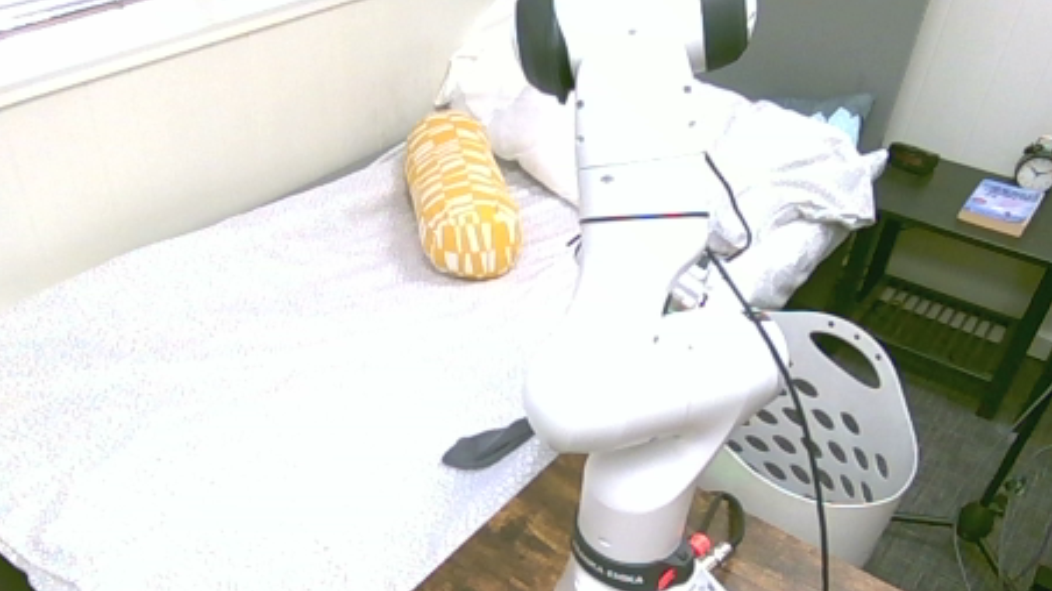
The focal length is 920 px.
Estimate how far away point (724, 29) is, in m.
0.78
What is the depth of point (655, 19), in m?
0.78
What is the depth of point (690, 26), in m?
0.78
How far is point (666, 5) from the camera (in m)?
0.78
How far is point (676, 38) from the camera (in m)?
0.79
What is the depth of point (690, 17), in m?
0.78
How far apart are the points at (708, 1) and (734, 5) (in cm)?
2.2
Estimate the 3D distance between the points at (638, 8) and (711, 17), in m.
0.06
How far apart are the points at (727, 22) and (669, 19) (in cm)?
4.9
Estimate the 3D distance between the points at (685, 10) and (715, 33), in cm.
3.3
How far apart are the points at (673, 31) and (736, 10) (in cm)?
5.3
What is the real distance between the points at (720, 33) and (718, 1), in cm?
2.6
